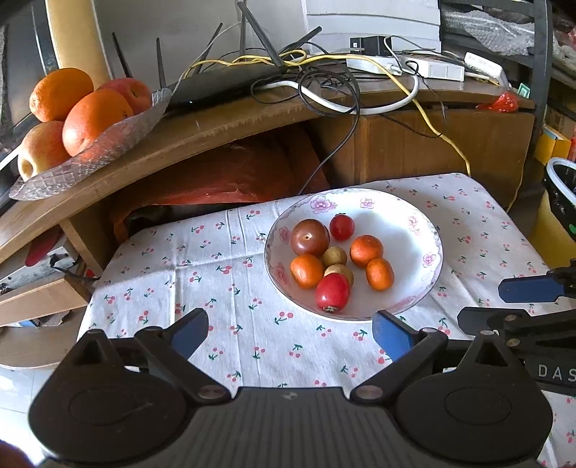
[request] Edge to edge, how wide is the small red tomato at pixel (341,226) (inches)? A rough figure will do. Digits only.
[reply] 1
[request] distance camera the large dark tomato at pixel (310,237)
Give it in inches. A rough figure will do. Digits only.
[reply] 10
[request] Which of the red fruit at pixel (332,291) or the cherry-print tabletop at pixel (223,266) is the shorter distance from the camera?
[reply] red fruit
[request] need distance the white flowered plate at pixel (414,219) to the cherry-print tabletop at pixel (223,266)
Give it in inches. A rough figure will do. Digits only.
[reply] 9
